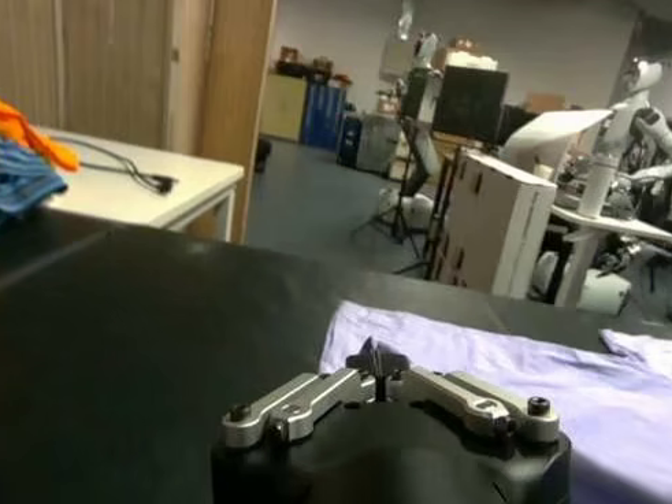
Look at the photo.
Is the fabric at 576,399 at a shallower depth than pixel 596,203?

Yes.

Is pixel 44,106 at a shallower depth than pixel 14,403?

No.

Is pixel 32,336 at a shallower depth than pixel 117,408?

No.

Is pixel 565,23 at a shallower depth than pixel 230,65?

No.

